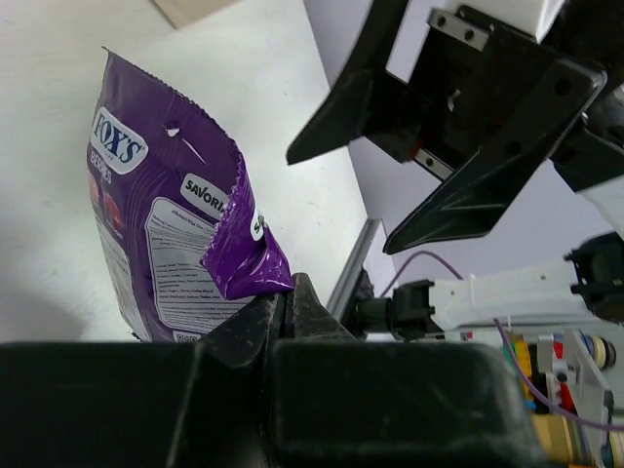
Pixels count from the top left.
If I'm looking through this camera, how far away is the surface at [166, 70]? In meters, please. about 0.343 m
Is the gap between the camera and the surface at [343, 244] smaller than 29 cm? no
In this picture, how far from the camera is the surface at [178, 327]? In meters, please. about 0.146 m
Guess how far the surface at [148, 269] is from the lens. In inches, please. about 5.5 in
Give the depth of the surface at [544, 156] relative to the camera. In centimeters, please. about 19.4 cm
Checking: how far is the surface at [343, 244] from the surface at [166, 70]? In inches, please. about 16.5 in
